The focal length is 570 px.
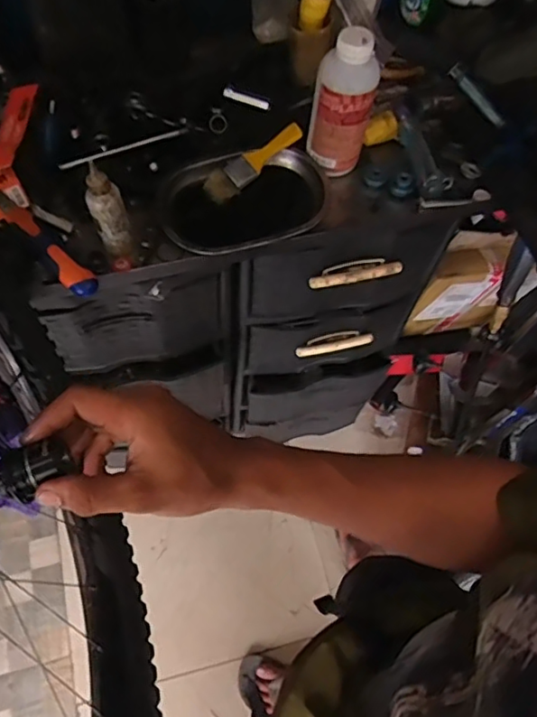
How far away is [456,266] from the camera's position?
106.8 centimetres

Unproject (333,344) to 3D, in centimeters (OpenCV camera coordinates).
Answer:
(11.5, -2.6, 102.6)

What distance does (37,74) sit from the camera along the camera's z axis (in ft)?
2.673

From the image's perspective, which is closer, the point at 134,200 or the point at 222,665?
the point at 134,200

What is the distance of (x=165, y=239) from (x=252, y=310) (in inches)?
9.66

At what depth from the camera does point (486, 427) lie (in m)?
1.361

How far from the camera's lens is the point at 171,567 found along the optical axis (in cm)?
133.1

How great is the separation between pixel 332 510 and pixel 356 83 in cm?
49.3

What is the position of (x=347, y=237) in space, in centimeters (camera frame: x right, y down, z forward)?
(10.7, -16.6, 78.7)

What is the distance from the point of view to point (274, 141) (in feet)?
2.492

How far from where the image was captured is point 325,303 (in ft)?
3.135

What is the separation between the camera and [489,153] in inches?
31.30

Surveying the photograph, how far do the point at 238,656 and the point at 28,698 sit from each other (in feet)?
1.530

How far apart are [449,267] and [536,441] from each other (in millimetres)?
543

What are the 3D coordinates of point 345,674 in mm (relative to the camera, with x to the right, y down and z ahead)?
(65, 272, 505)

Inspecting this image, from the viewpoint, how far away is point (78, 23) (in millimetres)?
750

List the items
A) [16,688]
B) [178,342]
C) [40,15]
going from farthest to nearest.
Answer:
[16,688]
[178,342]
[40,15]

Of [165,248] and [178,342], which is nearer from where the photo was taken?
[165,248]

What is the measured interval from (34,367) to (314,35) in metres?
0.578

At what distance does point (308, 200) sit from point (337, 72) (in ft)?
0.516

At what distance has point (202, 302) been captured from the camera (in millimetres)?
832

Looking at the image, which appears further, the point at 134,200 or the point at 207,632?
the point at 207,632

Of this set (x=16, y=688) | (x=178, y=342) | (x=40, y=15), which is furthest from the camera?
(x=16, y=688)
